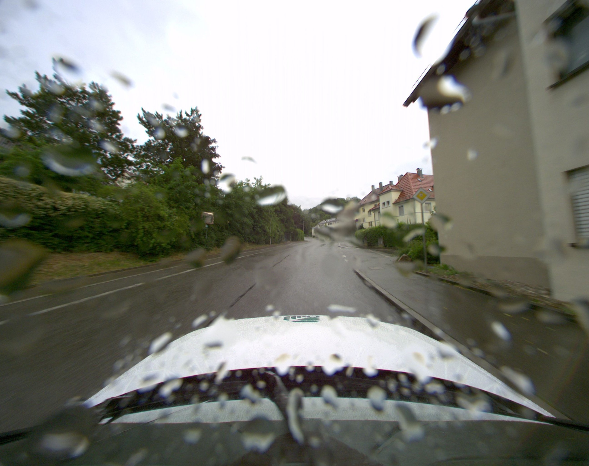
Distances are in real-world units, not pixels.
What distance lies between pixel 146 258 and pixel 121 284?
5.38 m

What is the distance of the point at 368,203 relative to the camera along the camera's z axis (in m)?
57.2

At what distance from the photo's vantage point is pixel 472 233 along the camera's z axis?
249 inches

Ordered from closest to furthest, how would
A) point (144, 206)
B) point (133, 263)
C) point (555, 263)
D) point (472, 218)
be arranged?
point (555, 263)
point (472, 218)
point (133, 263)
point (144, 206)

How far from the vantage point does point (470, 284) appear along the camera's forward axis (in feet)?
17.5

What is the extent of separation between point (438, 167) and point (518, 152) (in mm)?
2639

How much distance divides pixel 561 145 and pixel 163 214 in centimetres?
1473

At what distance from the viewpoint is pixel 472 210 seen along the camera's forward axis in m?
6.27

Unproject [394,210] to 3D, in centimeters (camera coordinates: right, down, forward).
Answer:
(1414, -314, 3241)

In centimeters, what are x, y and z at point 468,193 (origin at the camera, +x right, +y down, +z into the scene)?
(493, -109, 639)

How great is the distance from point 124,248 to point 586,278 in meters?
15.7

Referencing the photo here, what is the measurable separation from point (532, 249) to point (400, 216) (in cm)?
2896

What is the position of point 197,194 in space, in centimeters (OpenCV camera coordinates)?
(-727, -266, 1585)

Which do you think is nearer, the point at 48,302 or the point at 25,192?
the point at 48,302

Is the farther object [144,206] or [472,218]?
[144,206]

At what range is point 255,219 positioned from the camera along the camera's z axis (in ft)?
92.5

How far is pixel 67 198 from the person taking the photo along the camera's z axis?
28.1 ft

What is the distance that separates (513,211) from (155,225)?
14.6m

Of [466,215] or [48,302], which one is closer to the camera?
[48,302]

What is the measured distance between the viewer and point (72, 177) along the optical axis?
10472 millimetres

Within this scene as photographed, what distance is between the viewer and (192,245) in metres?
15.8

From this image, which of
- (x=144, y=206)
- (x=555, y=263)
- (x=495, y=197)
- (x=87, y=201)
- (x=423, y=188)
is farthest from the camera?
(x=144, y=206)

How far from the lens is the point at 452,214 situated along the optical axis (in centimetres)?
711
